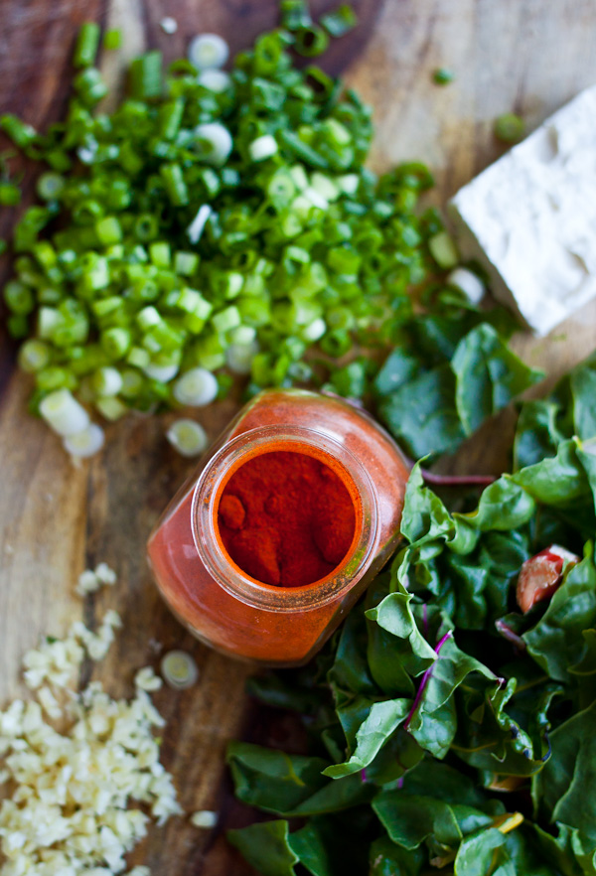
width (the glass jar seen at (235, 590)) (millimeters): 54
object width the ground spice in jar seen at (286, 518) (millimeters): 36
the jar rim seen at (221, 555) est. width (millimeters): 47
the ground spice in jar seen at (286, 518) camera depth (millimeters): 297
